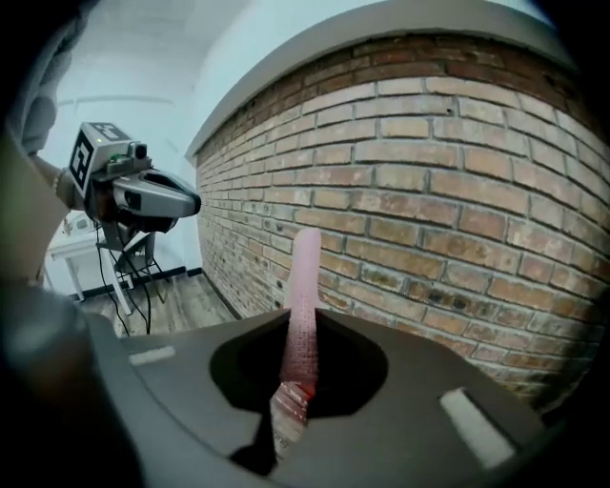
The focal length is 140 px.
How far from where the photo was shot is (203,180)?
3.760ft

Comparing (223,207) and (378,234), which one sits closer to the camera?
(378,234)

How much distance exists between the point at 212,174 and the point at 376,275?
4.126 feet

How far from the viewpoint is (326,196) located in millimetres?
388

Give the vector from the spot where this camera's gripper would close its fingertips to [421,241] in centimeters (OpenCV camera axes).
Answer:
(25.7, -4.8, 15.1)

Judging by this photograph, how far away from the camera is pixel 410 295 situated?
28.2 centimetres

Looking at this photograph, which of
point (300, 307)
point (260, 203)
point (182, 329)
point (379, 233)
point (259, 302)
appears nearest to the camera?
point (300, 307)

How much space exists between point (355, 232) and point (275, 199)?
31.6 cm

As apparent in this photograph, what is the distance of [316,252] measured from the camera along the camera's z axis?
12.5cm

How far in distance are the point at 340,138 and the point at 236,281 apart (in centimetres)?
96.5

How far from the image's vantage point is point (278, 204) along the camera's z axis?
0.519 meters

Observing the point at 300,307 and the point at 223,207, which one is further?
the point at 223,207

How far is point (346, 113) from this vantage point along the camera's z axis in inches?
11.91

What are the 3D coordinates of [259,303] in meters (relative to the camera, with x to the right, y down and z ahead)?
(-0.247, 0.358, 0.743)

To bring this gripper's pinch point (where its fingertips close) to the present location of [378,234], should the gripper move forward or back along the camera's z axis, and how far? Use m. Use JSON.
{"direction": "forward", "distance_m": 0.209}

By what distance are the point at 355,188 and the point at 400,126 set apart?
18.3 cm

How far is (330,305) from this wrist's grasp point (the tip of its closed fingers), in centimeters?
37.6

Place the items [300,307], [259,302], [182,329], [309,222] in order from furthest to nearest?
[182,329]
[259,302]
[309,222]
[300,307]

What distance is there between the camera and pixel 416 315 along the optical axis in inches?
10.81

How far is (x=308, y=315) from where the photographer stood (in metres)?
0.085

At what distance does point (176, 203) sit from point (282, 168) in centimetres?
41.5

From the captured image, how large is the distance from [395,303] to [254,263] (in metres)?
0.623

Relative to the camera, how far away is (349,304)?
0.392 m

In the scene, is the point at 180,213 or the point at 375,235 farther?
the point at 375,235

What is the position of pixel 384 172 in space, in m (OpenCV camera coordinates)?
(0.181, -0.151, 0.283)

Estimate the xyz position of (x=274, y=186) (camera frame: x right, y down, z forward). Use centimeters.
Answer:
(-11.4, -20.0, 52.0)

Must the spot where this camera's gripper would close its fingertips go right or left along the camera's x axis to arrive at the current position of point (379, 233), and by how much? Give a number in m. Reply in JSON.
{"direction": "right", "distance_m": 0.183}
